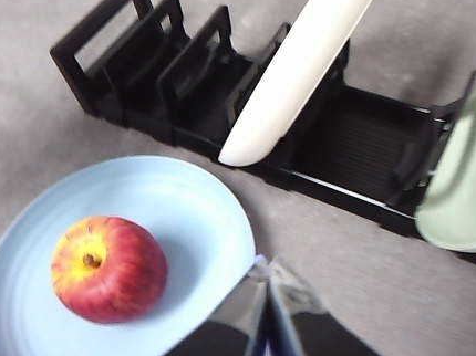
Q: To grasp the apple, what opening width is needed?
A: 7.3 cm.
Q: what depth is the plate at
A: 39.8 cm.
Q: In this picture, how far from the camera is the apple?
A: 30.6 cm.
